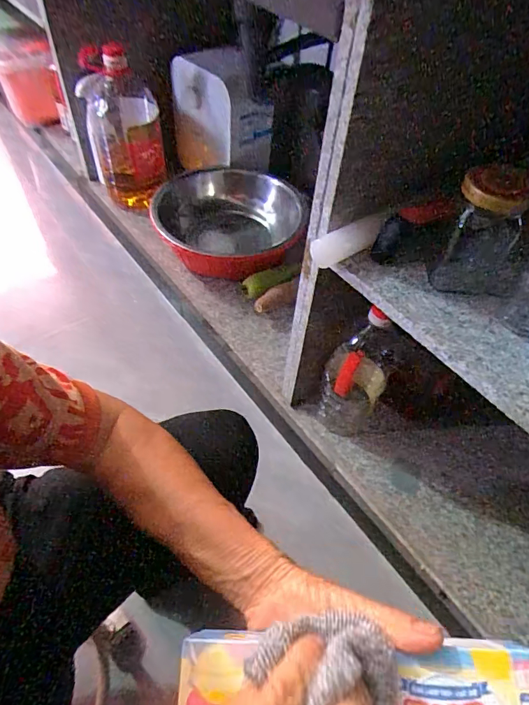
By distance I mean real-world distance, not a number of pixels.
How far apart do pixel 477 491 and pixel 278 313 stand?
494mm

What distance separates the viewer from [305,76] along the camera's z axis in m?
0.896

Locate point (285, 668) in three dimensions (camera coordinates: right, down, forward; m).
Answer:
(0.010, 0.153, 0.212)

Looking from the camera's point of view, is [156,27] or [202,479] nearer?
[202,479]

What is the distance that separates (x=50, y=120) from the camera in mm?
1315

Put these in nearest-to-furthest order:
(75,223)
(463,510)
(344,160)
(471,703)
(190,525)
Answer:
(471,703) < (190,525) < (344,160) < (463,510) < (75,223)

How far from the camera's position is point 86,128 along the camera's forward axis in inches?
43.16

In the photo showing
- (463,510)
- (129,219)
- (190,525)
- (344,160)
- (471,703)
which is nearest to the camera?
(471,703)

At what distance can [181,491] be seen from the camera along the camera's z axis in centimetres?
33.4

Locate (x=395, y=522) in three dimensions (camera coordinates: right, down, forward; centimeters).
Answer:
(20.8, 27.0, 69.6)

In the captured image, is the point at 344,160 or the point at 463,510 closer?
the point at 344,160

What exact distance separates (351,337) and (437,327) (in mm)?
188

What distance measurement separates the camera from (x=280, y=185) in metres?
1.059

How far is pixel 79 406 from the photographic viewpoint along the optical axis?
0.328 meters

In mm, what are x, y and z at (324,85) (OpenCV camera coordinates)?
(123, -544, 890)

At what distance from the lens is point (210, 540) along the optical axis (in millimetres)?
317

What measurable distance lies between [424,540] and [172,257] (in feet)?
2.569

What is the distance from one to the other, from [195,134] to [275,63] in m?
0.281

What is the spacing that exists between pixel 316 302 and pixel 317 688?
46.1 centimetres

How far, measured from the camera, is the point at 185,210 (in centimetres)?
113.8

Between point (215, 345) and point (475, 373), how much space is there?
23.30 inches

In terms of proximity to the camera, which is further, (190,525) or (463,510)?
(463,510)

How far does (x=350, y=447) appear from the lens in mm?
762
